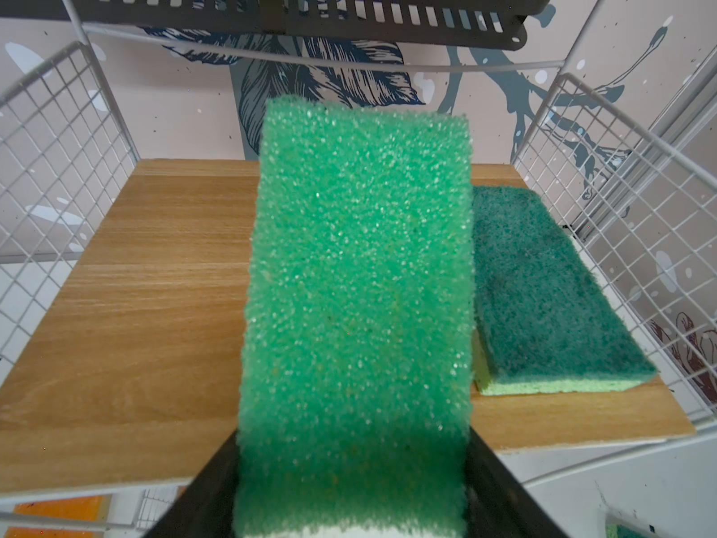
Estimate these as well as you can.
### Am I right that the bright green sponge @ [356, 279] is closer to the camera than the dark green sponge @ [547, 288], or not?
yes

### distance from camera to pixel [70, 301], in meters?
Around 0.144m.

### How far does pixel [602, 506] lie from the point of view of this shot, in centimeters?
The depth is 34.2cm.

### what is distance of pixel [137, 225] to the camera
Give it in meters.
0.178m or so.

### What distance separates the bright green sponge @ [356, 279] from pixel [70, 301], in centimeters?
About 15.4cm apart.

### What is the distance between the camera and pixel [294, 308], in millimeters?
It's 78mm away.

